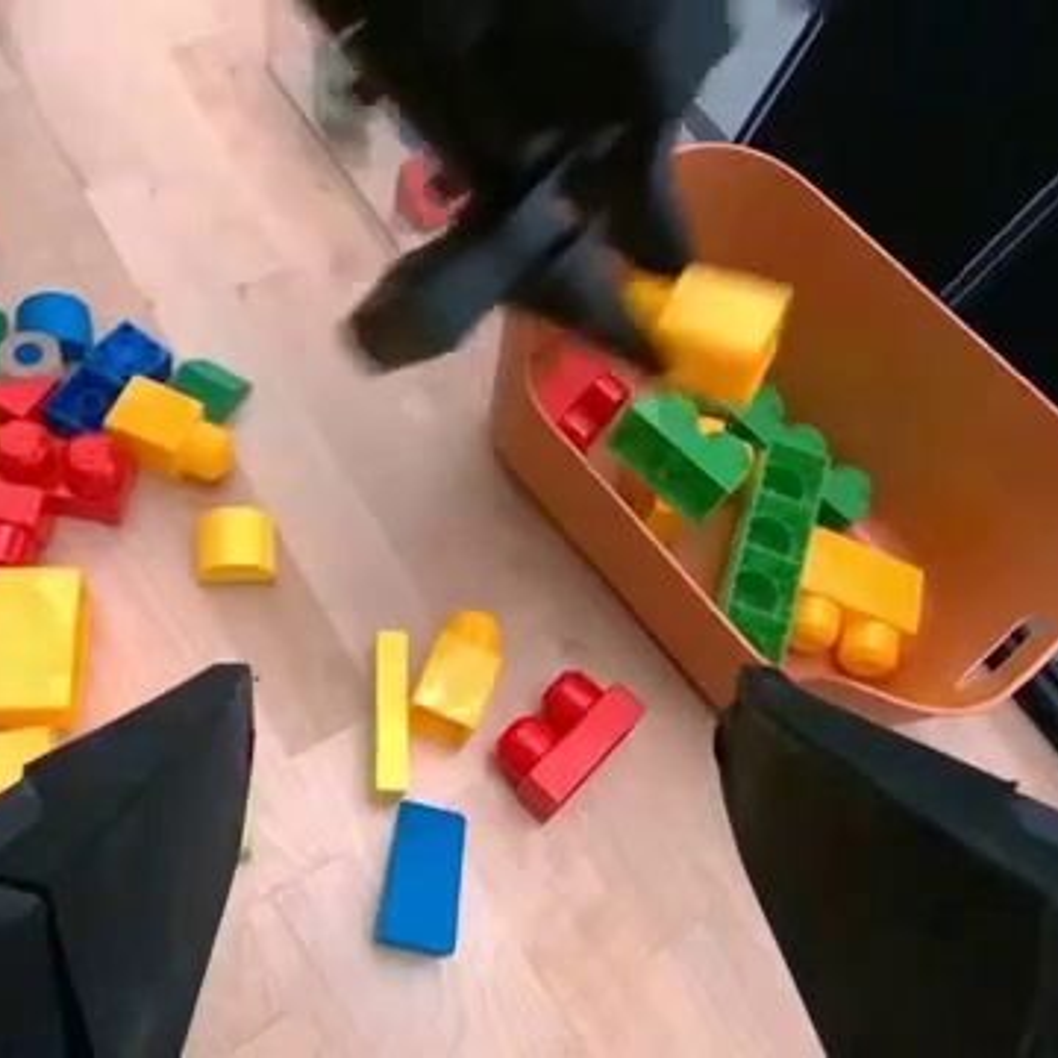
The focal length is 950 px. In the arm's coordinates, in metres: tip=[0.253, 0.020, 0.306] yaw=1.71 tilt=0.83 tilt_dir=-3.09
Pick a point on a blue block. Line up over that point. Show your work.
Blue block: at (415, 927)
Where the gripper would land: (351, 925)
Error right in the image ≈ 0.024 m
Error up in the image ≈ -0.001 m
Image right, in the arm's axes = (cos(yaw), sin(yaw)) = (cos(1.71), sin(1.71)) = (-0.139, 0.990)
Image up, in the arm's axes = (-sin(yaw), cos(yaw)) = (-0.990, -0.139)
Move = error right × image right + error up × image up = 0.024 × (-0.139, 0.990) + (-0.001) × (-0.990, -0.139) = (-0.002, 0.024) m
New position = tip + move = (0.253, 0.020) + (-0.002, 0.024) = (0.251, 0.044) m
Length of the move = √((-0.002)² + 0.024²) = 0.024 m
Lined up before the move (within 0.02 m)? 0.024 ≥ 0.02, so no
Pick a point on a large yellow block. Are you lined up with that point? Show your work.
Large yellow block: at (462, 671)
Where the gripper would land: (351, 925)
Error right in the image ≈ 0.045 m
Error up in the image ≈ 0.104 m
Image right, in the arm's axes = (cos(yaw), sin(yaw)) = (cos(1.71), sin(1.71)) = (-0.139, 0.990)
Image up, in the arm's axes = (-sin(yaw), cos(yaw)) = (-0.990, -0.139)
Move = error right × image right + error up × image up = 0.045 × (-0.139, 0.990) + 0.104 × (-0.990, -0.139) = (-0.109, 0.030) m
New position = tip + move = (0.253, 0.020) + (-0.109, 0.030) = (0.144, 0.050) m
Length of the move = √((-0.109)² + 0.030²) = 0.113 m
Lined up (within 0.02 m)? 0.113 ≥ 0.02, so no
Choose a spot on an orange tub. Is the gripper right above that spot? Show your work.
Orange tub: at (1003, 504)
Where the gripper would land: (351, 925)
Error right in the image ≈ 0.293 m
Error up in the image ≈ 0.179 m
Image right, in the arm's axes = (cos(yaw), sin(yaw)) = (cos(1.71), sin(1.71)) = (-0.139, 0.990)
Image up, in the arm's axes = (-sin(yaw), cos(yaw)) = (-0.990, -0.139)
Move = error right × image right + error up × image up = 0.293 × (-0.139, 0.990) + 0.179 × (-0.990, -0.139) = (-0.218, 0.265) m
New position = tip + move = (0.253, 0.020) + (-0.218, 0.265) = (0.035, 0.285) m
Length of the move = √((-0.218)² + 0.265²) = 0.343 m
Lined up (within 0.02 m)? 0.343 ≥ 0.02, so no
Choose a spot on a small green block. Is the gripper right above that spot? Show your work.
Small green block: at (207, 380)
Where the gripper would land: (351, 925)
Error right in the image ≈ -0.082 m
Error up in the image ≈ 0.252 m
Image right, in the arm's axes = (cos(yaw), sin(yaw)) = (cos(1.71), sin(1.71)) = (-0.139, 0.990)
Image up, in the arm's axes = (-sin(yaw), cos(yaw)) = (-0.990, -0.139)
Move = error right × image right + error up × image up = -0.082 × (-0.139, 0.990) + 0.252 × (-0.990, -0.139) = (-0.238, -0.116) m
New position = tip + move = (0.253, 0.020) + (-0.238, -0.116) = (0.015, -0.096) m
Length of the move = √((-0.238)² + (-0.116)²) = 0.265 m
Lined up (within 0.02 m)? 0.265 ≥ 0.02, so no
